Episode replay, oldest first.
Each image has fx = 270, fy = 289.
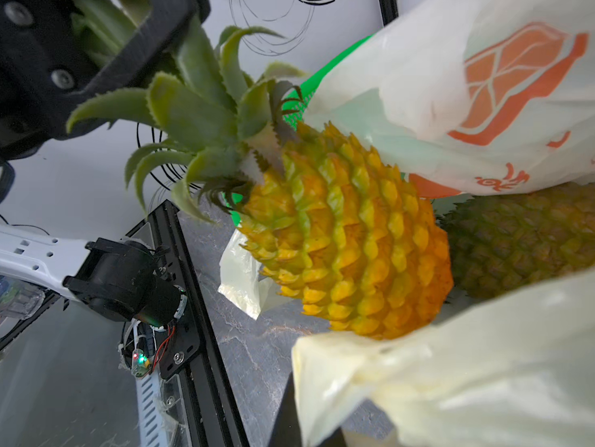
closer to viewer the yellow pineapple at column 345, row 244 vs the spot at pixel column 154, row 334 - the yellow pineapple at column 345, row 244
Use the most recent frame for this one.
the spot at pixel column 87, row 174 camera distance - 0.580 m
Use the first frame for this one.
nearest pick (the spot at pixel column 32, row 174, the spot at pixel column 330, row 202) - the spot at pixel column 330, row 202
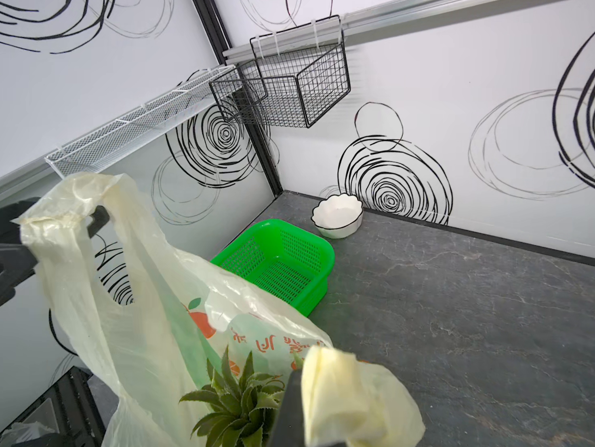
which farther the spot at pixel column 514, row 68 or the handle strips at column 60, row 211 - the spot at pixel column 514, row 68
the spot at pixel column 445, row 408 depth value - 0.384 m
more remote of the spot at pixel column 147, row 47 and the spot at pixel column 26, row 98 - the spot at pixel column 147, row 47
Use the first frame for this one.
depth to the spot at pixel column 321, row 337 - 0.084 m
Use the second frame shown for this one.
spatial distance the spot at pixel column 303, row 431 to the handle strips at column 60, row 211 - 0.236 m
